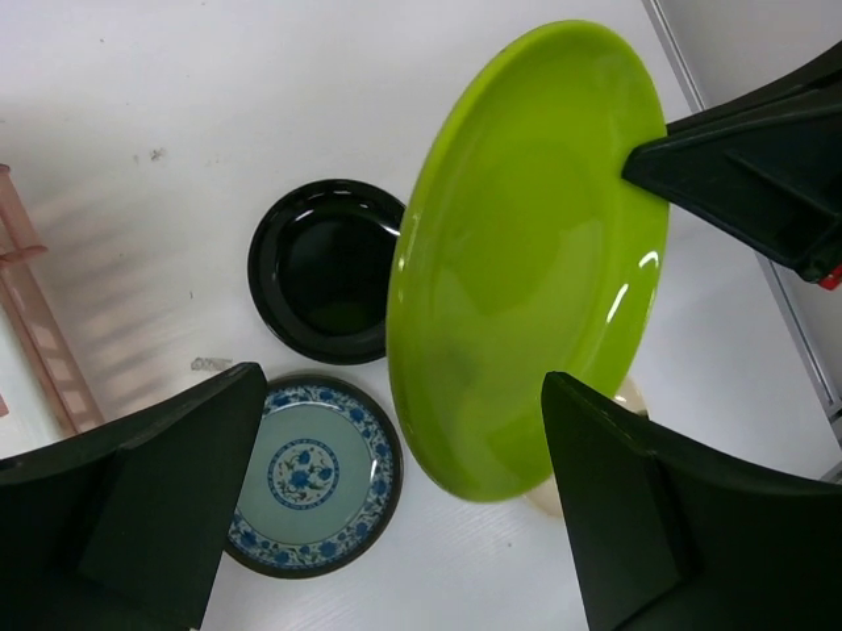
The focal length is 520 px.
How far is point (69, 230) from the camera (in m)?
0.373
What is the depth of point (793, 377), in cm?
56.4
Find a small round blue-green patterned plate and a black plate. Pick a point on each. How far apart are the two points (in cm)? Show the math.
Small round blue-green patterned plate: pixel (322, 480), depth ~ 40.4 cm
Black plate: pixel (322, 243), depth ~ 41.8 cm
Gap across the image ~ 18.7 cm
Depth gap = 41.8 - 40.4 = 1.4 cm
Total distance = sqrt(gap across the image**2 + depth gap**2) = sqrt(18.7**2 + 1.4**2) = 18.8 cm
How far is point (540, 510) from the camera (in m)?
0.458
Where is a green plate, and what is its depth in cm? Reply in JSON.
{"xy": [528, 263], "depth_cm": 18.6}
